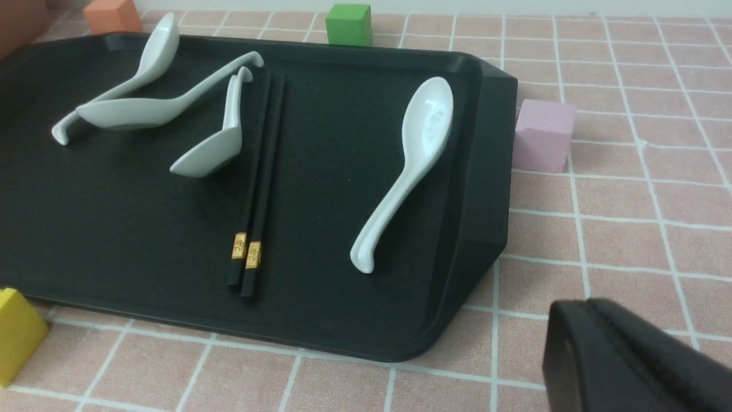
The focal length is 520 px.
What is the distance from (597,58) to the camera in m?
0.464

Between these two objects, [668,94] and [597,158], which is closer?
[597,158]

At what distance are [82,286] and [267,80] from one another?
23.0 cm

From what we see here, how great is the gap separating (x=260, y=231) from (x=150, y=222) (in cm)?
7.8

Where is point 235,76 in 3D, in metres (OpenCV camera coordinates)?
(-0.119, -0.116, 0.436)

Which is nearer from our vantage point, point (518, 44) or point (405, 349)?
point (405, 349)

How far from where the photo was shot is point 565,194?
1.127ft

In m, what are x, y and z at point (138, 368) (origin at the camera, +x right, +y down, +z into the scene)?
(-0.123, 0.079, 0.269)

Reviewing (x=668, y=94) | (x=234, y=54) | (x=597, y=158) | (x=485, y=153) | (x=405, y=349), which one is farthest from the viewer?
(x=234, y=54)

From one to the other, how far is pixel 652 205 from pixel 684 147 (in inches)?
2.86

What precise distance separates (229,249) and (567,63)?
33.2 centimetres

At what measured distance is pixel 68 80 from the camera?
480 millimetres

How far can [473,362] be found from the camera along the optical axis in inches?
10.25

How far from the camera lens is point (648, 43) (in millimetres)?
477

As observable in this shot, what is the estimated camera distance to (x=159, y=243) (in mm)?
331

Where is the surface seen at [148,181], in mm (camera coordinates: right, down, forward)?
(-165, -24, 375)

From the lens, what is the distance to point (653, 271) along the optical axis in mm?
295

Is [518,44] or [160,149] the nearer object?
[160,149]

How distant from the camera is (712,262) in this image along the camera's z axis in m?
0.297

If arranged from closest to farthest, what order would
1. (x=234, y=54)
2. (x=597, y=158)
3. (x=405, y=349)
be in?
(x=405, y=349)
(x=597, y=158)
(x=234, y=54)

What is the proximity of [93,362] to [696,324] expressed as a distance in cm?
31.4

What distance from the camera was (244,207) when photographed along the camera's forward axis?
346 mm

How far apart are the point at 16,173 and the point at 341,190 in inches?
9.83
